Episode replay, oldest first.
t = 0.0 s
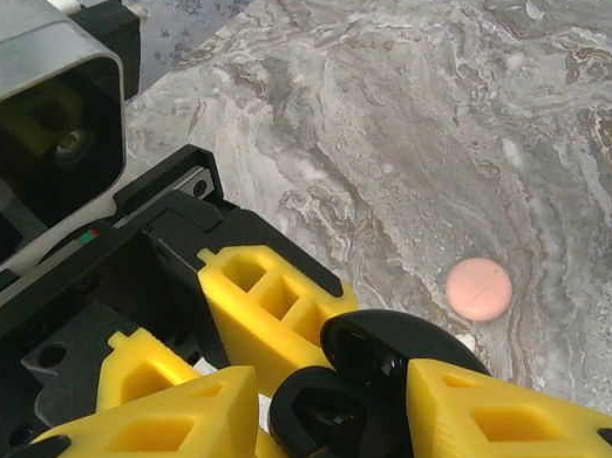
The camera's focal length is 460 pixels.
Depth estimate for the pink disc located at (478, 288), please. 344 mm
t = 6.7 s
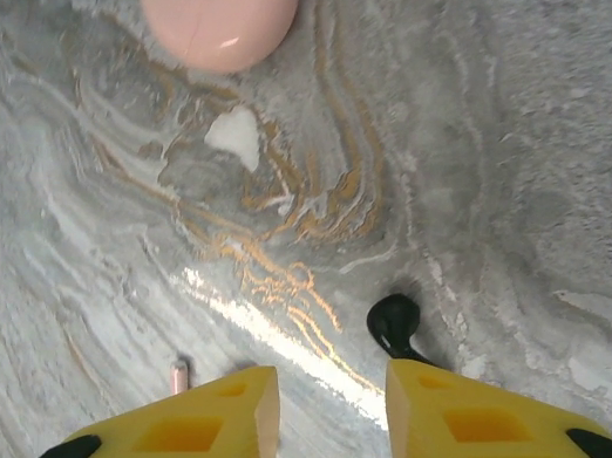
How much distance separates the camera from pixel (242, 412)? 72 mm
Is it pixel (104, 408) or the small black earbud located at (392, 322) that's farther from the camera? Pixel (104, 408)
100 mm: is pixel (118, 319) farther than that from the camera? Yes
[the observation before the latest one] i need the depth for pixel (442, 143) 434 mm
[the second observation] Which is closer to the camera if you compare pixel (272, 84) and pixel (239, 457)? Pixel (239, 457)
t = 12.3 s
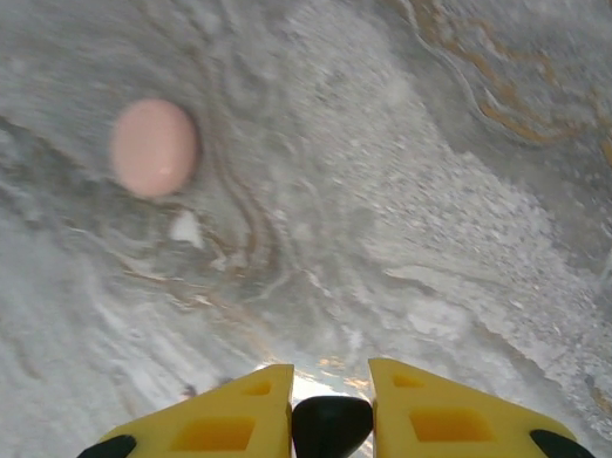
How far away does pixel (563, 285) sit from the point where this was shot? 159 mm
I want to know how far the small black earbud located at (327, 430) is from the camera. 84 mm
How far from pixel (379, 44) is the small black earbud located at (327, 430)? 155 mm
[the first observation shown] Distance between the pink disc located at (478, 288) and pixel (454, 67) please 250 mm
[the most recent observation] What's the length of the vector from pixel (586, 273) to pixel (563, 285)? 9 mm
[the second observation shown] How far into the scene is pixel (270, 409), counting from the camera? 86 mm
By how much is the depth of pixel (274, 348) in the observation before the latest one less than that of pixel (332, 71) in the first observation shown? 368 mm
